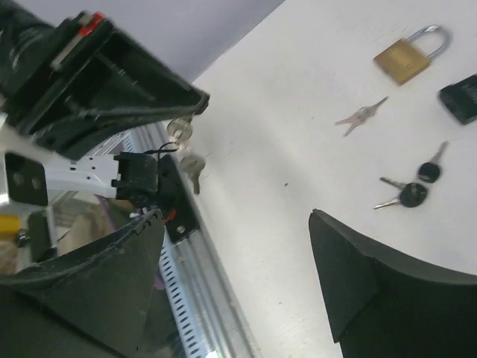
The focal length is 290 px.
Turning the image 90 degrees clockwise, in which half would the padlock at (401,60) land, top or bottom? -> bottom
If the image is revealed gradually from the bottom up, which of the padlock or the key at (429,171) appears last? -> the padlock
